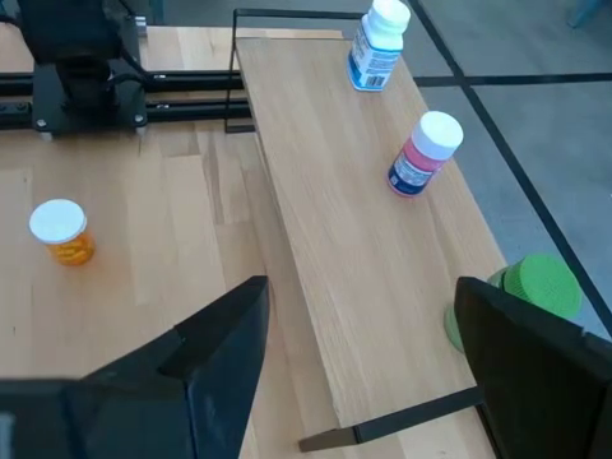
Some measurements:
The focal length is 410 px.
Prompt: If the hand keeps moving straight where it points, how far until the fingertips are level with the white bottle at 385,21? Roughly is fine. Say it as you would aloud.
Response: three hundred forty-three millimetres

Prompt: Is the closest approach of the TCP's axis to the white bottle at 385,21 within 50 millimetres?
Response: no

